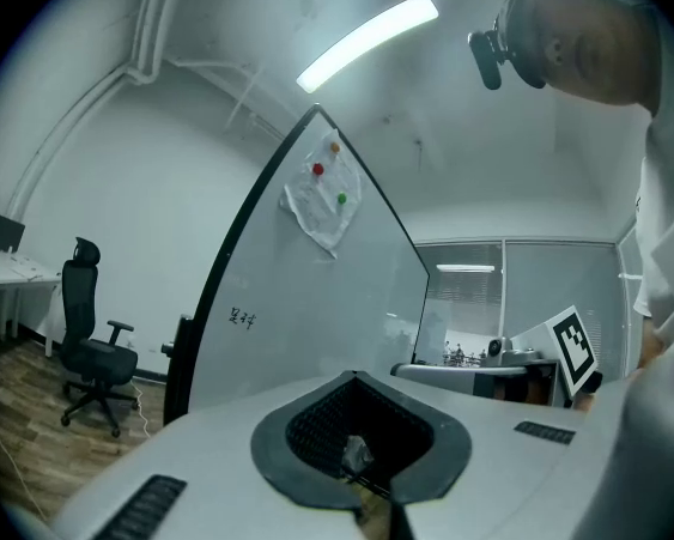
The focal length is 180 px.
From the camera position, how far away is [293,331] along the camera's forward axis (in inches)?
15.19

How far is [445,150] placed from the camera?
1.964 metres

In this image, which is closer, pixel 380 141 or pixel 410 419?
pixel 410 419

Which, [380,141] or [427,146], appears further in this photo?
[380,141]

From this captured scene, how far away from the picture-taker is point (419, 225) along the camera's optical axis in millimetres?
2184

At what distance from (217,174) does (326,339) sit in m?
2.276

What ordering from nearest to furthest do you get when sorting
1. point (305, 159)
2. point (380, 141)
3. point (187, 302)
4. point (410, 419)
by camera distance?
point (410, 419), point (305, 159), point (187, 302), point (380, 141)

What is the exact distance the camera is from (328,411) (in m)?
0.073

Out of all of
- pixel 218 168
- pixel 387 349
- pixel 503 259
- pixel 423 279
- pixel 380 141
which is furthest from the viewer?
pixel 380 141

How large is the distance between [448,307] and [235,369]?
6.226ft

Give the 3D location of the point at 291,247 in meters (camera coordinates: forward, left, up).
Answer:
(0.379, 0.096, 0.049)

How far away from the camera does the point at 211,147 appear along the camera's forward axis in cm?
168.1

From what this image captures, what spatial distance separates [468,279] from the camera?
1.573 m

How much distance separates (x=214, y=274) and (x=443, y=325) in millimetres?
1914

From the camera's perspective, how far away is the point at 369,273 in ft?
1.997

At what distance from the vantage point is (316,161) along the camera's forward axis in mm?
416

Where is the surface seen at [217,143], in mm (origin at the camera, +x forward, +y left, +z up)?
(1718, 1419, 1504)

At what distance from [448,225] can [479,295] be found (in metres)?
0.910

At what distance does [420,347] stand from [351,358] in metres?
1.476

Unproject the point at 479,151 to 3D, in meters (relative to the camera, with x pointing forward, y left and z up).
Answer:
(1.740, -1.809, 1.599)

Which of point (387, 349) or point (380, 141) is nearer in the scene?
point (387, 349)

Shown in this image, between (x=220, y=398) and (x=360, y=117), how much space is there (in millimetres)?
2853

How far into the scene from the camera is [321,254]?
443 millimetres
